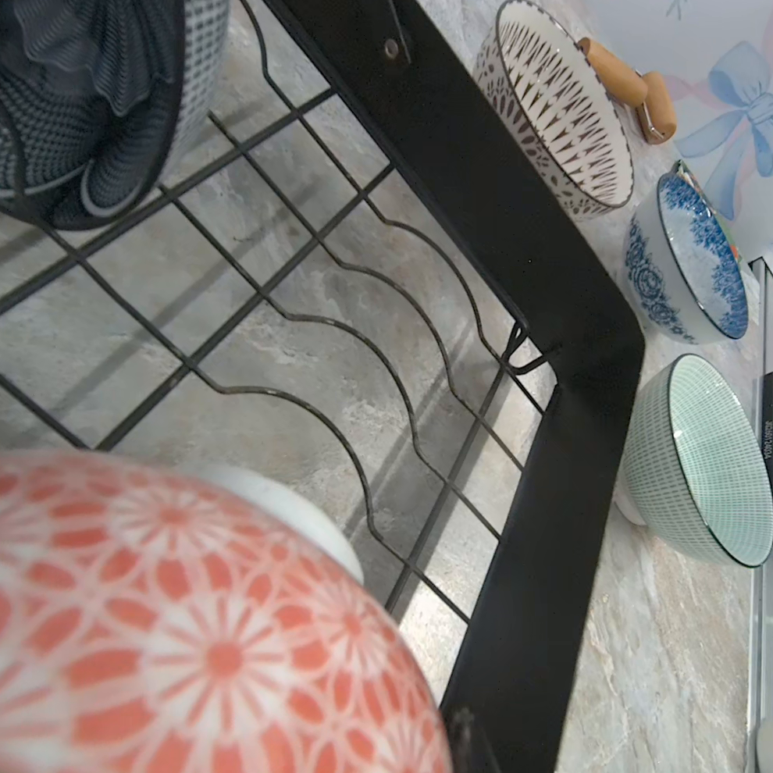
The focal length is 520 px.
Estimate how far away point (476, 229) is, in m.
0.242
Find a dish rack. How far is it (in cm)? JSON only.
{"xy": [564, 358], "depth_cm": 26.5}
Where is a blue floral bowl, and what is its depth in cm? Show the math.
Location: (658, 264)
Edges: (645, 197), (719, 340)
Apparent span = √((719 - 645)² + (340 - 197)²) = 161 px
Real span ≈ 10.0 cm
Distance = focal length · real span / apparent span = 520 · 10.0 / 161 = 32.3 cm
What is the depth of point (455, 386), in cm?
24.1
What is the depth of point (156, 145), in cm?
11.9
